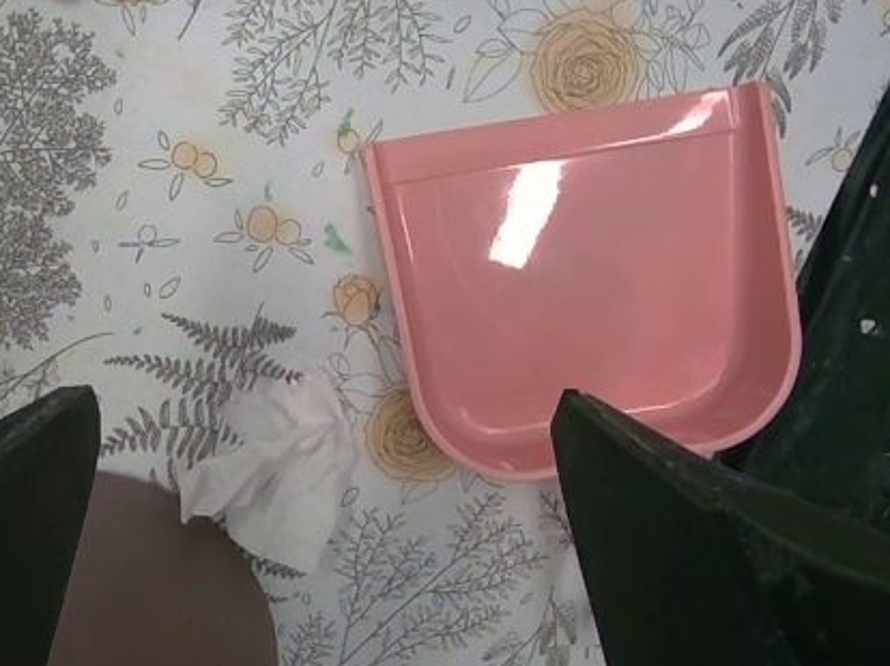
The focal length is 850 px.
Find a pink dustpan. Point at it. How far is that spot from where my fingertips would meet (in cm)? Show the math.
Where the fingertips would meet: at (325, 410), depth ≈ 14.9 cm
Pink dustpan: at (596, 252), depth ≈ 31.2 cm
Ahead = object depth - fingertip depth = 31.2 - 14.9 = 16.3 cm
Right of the fingertips ≈ 9.9 cm
Down from the fingertips ≈ -3.9 cm
Distance = sqrt(ahead^2 + right^2 + down^2) = sqrt(16.3^2 + 9.9^2 + (-3.9)^2) = 19.5 cm
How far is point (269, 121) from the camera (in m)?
0.30
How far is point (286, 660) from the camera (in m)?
0.34
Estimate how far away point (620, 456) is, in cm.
11.7
